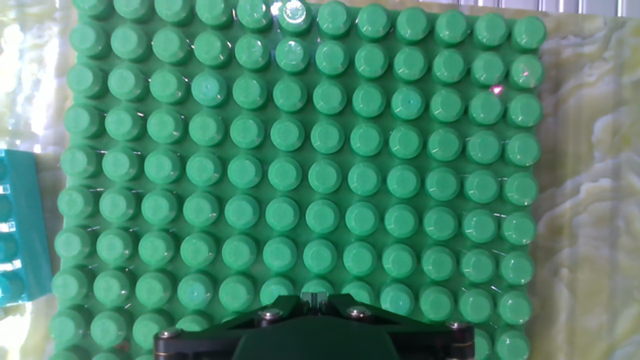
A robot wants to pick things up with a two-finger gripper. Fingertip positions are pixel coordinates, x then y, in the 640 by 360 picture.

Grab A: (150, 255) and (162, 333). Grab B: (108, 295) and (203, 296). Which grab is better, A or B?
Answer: B

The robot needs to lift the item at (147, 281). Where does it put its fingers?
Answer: [[129, 280], [182, 293]]

